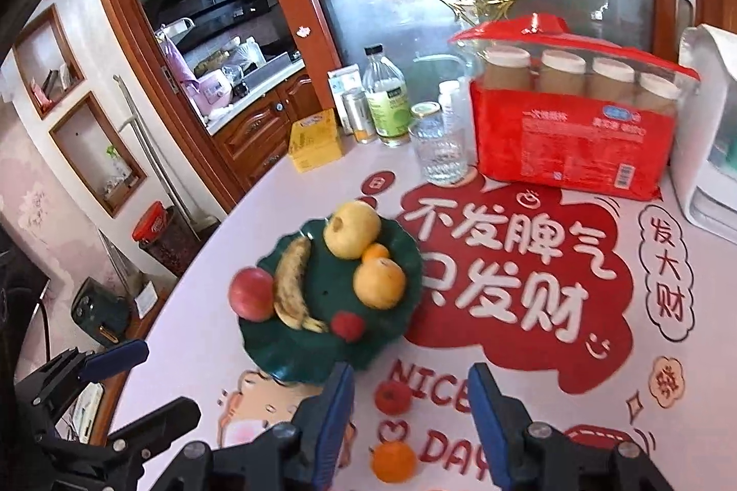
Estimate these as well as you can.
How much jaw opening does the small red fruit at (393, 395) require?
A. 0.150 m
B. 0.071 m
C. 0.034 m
C.
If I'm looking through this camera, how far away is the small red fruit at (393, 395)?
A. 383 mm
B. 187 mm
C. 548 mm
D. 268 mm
D.
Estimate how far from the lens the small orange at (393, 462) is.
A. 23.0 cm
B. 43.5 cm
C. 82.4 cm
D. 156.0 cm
A.
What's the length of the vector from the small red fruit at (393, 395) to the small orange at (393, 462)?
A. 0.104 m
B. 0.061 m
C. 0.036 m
B.
